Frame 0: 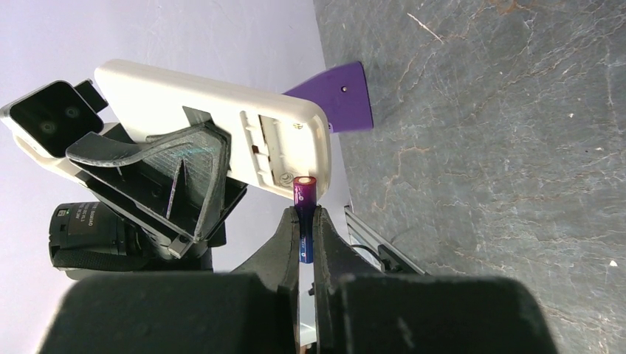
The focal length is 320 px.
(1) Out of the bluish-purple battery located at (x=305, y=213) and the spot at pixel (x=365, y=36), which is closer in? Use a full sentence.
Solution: Of the bluish-purple battery located at (x=305, y=213) and the spot at pixel (x=365, y=36), the lower depth value goes to the bluish-purple battery located at (x=305, y=213).
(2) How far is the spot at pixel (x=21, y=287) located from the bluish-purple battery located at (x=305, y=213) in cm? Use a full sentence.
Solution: The distance of the spot at pixel (x=21, y=287) from the bluish-purple battery located at (x=305, y=213) is about 83.5cm.
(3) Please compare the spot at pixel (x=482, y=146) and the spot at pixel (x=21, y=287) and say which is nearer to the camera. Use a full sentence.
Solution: Between the spot at pixel (x=21, y=287) and the spot at pixel (x=482, y=146), the nearer to the camera turns out to be the spot at pixel (x=482, y=146).
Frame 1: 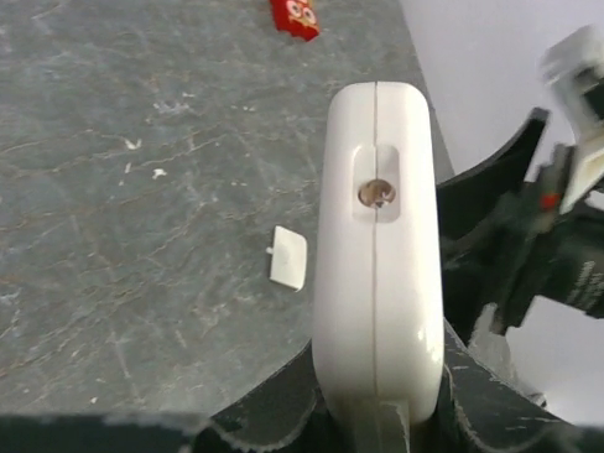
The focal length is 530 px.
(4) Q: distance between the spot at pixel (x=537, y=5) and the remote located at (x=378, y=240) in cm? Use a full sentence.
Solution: The segment joining the spot at pixel (x=537, y=5) and the remote located at (x=378, y=240) has a length of 81.1cm.
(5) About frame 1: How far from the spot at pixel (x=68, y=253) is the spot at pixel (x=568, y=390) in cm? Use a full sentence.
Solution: The segment joining the spot at pixel (x=568, y=390) and the spot at pixel (x=68, y=253) has a length of 71.2cm.
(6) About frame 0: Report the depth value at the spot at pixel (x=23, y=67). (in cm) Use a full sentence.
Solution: The spot at pixel (x=23, y=67) is at a depth of 60.3cm.
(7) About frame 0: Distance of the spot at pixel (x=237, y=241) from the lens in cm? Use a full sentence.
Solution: The camera sees the spot at pixel (x=237, y=241) at a depth of 74.9cm.
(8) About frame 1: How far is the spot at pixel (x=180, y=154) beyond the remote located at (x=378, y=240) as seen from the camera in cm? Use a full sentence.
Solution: The camera's distance to the spot at pixel (x=180, y=154) is greater than its distance to the remote located at (x=378, y=240) by 33.8cm.
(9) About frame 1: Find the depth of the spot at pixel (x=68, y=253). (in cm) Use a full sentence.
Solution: The spot at pixel (x=68, y=253) lies at roughly 32.7cm from the camera.
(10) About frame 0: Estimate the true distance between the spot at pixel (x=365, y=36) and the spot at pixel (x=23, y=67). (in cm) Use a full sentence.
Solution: The direct distance between the spot at pixel (x=365, y=36) and the spot at pixel (x=23, y=67) works out to 64.2cm.
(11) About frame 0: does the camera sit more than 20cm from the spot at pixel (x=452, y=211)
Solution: yes
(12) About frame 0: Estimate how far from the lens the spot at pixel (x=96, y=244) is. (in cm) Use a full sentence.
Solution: Looking through the camera, the spot at pixel (x=96, y=244) is about 32.1cm away.
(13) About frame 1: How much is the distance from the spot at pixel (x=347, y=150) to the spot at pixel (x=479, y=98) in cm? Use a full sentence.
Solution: Measured point to point, the spot at pixel (x=347, y=150) and the spot at pixel (x=479, y=98) are 79.5cm apart.
